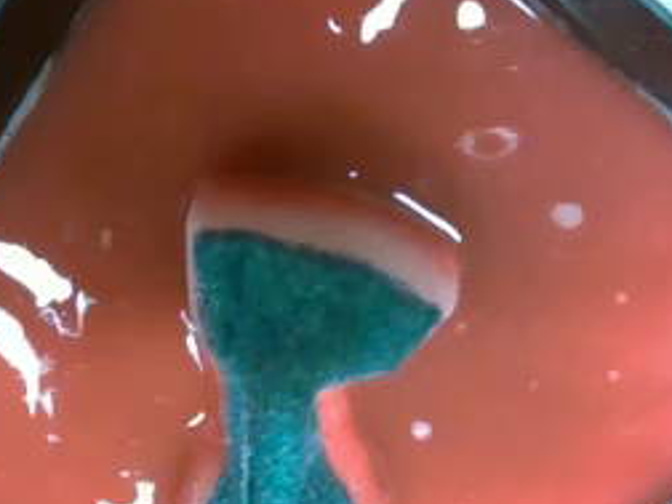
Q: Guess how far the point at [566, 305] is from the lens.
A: I'd say 0.189 meters.
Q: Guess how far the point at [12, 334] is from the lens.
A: I'd say 0.182 meters.
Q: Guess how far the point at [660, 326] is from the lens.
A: I'd say 0.192 meters.
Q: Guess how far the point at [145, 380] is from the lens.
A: I'd say 0.190 meters.
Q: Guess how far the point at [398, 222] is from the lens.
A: I'd say 0.178 meters.
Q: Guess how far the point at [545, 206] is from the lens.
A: I'd say 0.180 meters.
